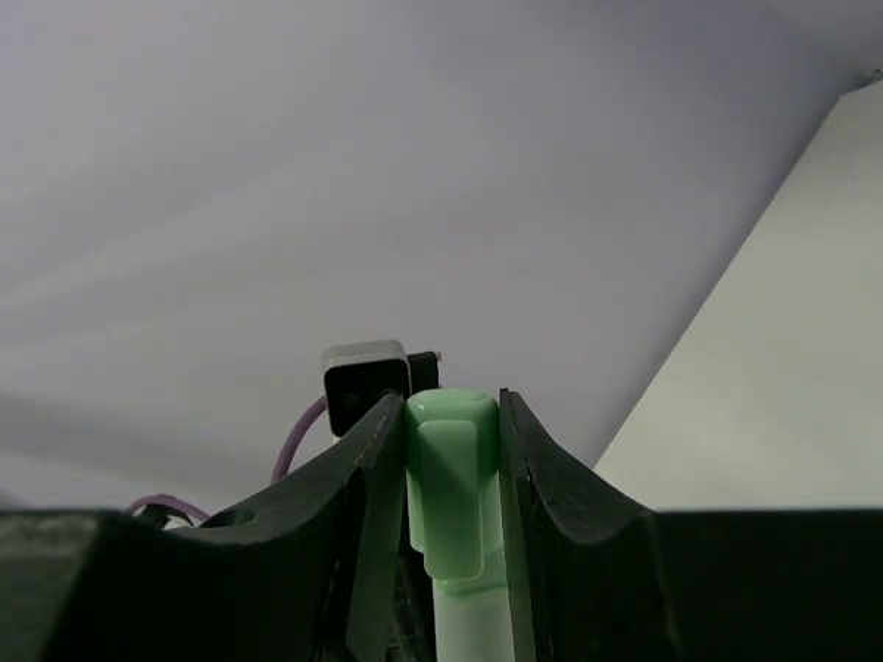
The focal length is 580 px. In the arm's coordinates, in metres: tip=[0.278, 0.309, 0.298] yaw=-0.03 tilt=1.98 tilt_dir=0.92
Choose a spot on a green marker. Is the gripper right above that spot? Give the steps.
Green marker: pixel (456, 530)
Spot straight below the gripper: below the image
Error right in the image ≈ -0.022 m
Error up in the image ≈ -0.011 m (measured in the arm's xy plane; from this camera angle, the point appears above the landing spot)
Image right, in the arm's axes = (cos(yaw), sin(yaw)) = (cos(-0.03), sin(-0.03)) = (1.000, -0.030)
Image up, in the arm's axes = (-sin(yaw), cos(yaw)) = (0.030, 1.000)
Move = error right × image right + error up × image up = -0.022 × (1.000, -0.030) + (-0.011) × (0.030, 1.000) = (-0.022, -0.010) m
New position = tip + move = (0.278, 0.309) + (-0.022, -0.010) = (0.256, 0.299) m
Length of the move = √((-0.022)² + (-0.010)²) = 0.024 m
Lined up (within 0.02 m)? 0.024 ≥ 0.02, so no
